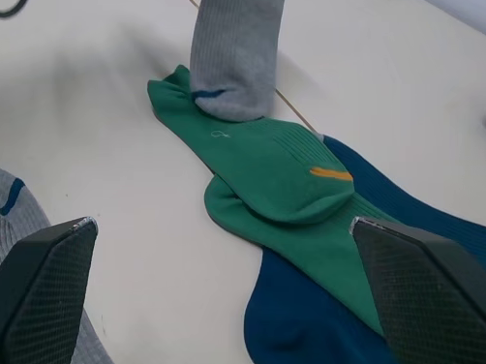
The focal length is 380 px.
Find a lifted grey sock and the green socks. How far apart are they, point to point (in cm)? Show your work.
Lifted grey sock: pixel (241, 27), depth: about 32.2 cm
Green socks: pixel (274, 168), depth: about 28.3 cm
Offset across the image: about 12.5 cm
Depth offset = 32.2 - 28.3 = 3.9 cm
Straight-line distance = sqrt(offset across the image^2 + depth offset^2) = sqrt(12.5^2 + 3.9^2) = 13.1 cm
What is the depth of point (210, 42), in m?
0.33
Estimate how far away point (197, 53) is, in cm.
33.4
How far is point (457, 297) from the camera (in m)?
0.06
